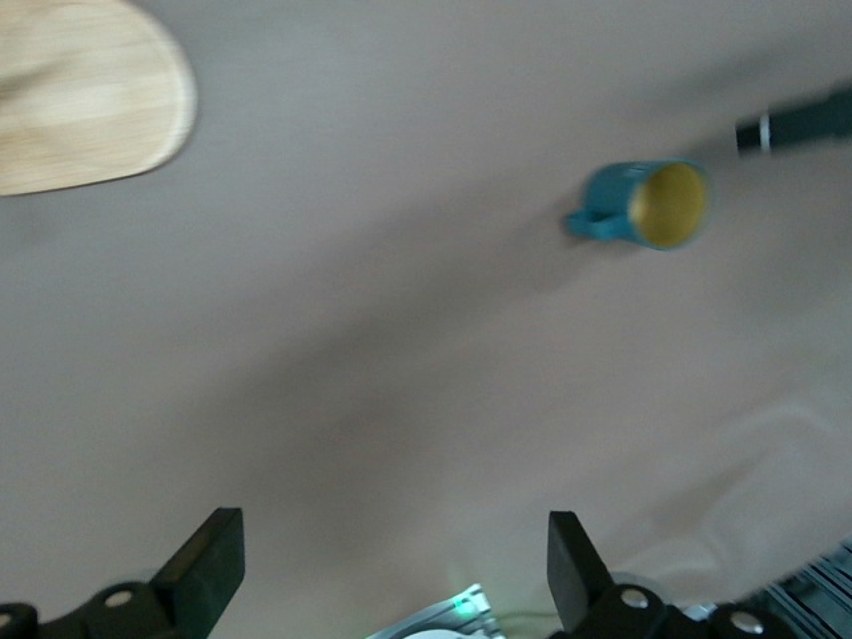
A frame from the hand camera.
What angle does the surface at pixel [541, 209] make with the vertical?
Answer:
90°
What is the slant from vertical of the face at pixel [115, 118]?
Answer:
89°
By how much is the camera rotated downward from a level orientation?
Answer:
70°
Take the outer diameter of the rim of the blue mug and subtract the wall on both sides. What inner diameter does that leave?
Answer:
71 mm
